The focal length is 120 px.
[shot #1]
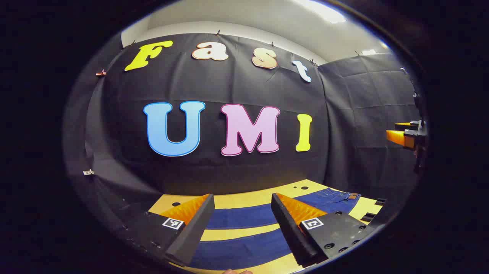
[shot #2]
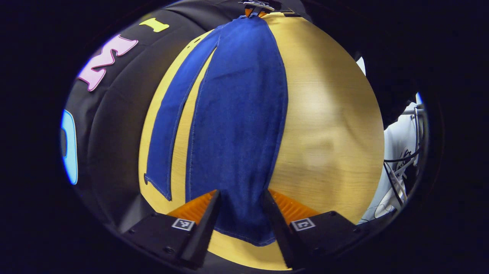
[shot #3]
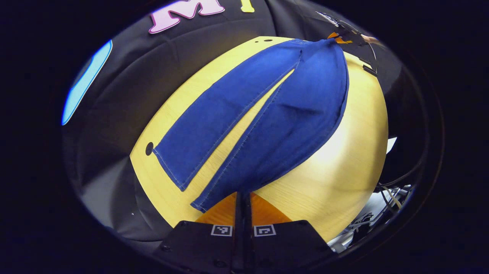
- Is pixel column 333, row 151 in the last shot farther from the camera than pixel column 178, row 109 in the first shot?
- no
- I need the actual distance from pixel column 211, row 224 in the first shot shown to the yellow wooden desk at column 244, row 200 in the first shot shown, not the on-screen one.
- approx. 29.6 cm
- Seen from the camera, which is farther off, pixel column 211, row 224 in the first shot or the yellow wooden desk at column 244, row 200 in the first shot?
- the yellow wooden desk at column 244, row 200 in the first shot
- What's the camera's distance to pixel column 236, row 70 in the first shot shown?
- approx. 69.6 cm
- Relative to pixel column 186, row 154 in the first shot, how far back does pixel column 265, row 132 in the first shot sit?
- approx. 11.4 cm
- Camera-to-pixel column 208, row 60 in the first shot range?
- approx. 63.1 cm
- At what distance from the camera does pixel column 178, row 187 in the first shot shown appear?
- approx. 64.3 cm
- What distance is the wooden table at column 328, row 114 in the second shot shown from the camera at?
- approx. 11.6 cm
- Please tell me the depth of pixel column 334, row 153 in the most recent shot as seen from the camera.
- approx. 19.9 cm
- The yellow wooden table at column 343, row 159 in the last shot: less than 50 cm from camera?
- yes
